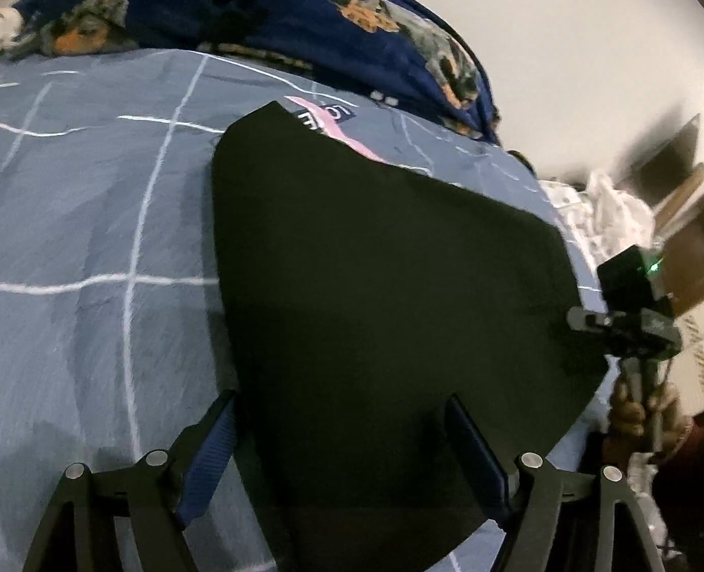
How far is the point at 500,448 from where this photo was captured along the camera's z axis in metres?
0.07

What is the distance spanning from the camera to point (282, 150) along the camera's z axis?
149 mm

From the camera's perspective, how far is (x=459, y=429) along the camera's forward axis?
0.09 meters

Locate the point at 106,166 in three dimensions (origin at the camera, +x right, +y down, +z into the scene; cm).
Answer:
(-13.9, -7.3, 12.9)

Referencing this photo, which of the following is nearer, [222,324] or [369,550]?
[369,550]

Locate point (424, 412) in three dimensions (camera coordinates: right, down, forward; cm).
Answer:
(3.0, 5.0, 11.6)

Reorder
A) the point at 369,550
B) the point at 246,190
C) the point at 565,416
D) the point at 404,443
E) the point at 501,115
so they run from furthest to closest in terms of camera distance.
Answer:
the point at 501,115 > the point at 565,416 > the point at 246,190 > the point at 404,443 > the point at 369,550

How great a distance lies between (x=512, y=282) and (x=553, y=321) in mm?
55

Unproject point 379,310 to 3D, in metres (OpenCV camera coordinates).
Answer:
(0.011, 0.010, 0.129)

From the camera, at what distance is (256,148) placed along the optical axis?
14.6 cm

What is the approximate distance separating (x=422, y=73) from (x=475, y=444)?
1.413 ft

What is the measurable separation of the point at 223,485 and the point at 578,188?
1.44m

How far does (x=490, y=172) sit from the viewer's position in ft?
1.49

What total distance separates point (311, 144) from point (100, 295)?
0.428 ft

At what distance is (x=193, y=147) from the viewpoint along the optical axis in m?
0.17

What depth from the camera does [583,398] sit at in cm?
19.0

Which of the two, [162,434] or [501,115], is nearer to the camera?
[162,434]

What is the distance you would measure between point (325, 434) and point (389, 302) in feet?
0.20

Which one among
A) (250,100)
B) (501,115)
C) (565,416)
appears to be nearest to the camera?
(565,416)

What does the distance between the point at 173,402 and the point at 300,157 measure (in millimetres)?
129

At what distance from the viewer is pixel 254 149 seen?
0.476 ft

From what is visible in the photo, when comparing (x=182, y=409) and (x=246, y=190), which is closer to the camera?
(x=182, y=409)

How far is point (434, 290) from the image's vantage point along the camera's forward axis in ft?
0.50
